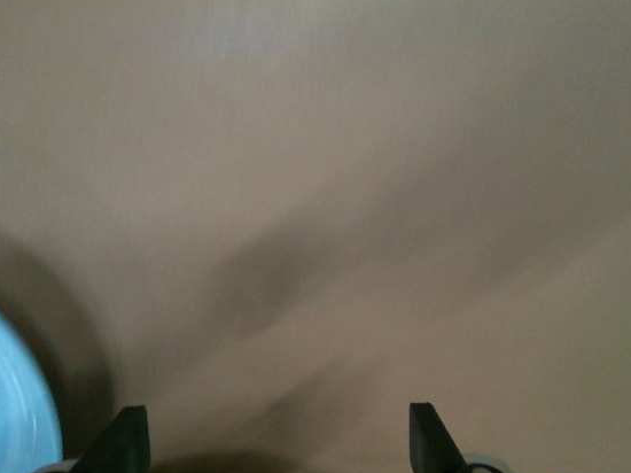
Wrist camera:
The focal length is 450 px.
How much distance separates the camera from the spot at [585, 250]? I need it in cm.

22.1 cm

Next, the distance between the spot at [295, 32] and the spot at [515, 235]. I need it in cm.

13.5 cm

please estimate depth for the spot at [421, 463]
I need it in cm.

13.2 cm

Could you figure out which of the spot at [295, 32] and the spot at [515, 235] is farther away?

The spot at [515, 235]

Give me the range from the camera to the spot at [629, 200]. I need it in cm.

21.9 cm

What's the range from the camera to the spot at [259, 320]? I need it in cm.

19.9 cm

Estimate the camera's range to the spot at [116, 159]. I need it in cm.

17.3 cm

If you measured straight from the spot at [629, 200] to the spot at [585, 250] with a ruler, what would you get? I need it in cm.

3.2 cm

